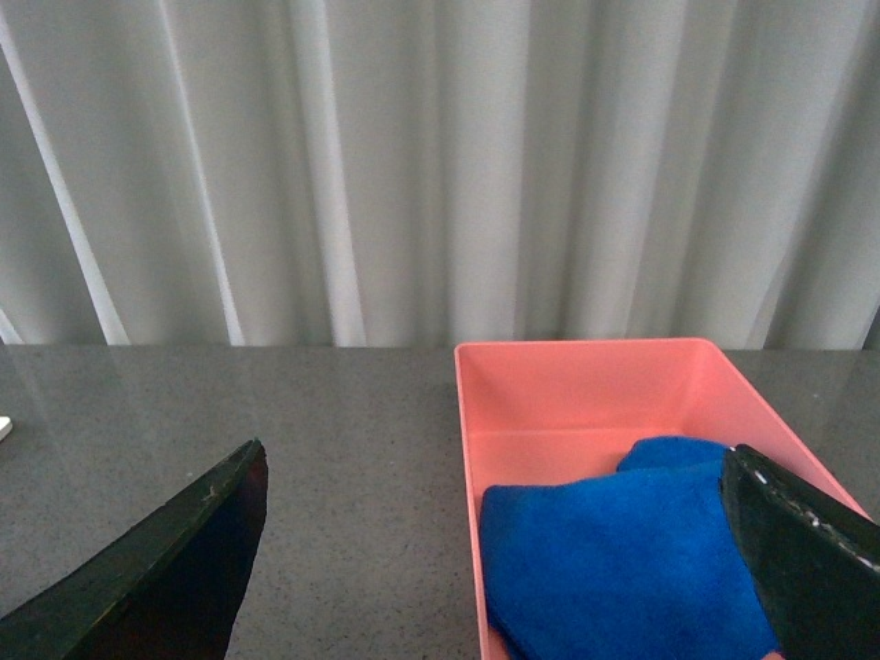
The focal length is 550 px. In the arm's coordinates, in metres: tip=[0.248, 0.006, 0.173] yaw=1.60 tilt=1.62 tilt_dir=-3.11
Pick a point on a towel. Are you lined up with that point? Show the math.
Towel: pixel (618, 564)
Going straight down, the gripper lands: below the image
Error right in the image ≈ 0.100 m
Error up in the image ≈ 0.171 m
Image right, in the arm's axes = (cos(yaw), sin(yaw)) = (cos(1.60), sin(1.60)) = (-0.029, 1.000)
Image up, in the arm's axes = (-sin(yaw), cos(yaw)) = (-1.000, -0.029)
Move = error right × image right + error up × image up = 0.100 × (-0.029, 1.000) + 0.171 × (-1.000, -0.029) = (-0.174, 0.095) m
New position = tip + move = (0.248, 0.006) + (-0.174, 0.095) = (0.074, 0.101) m
Length of the move = √((-0.174)² + 0.095²) = 0.198 m
Lined up (within 0.02 m)? 0.198 ≥ 0.02, so no
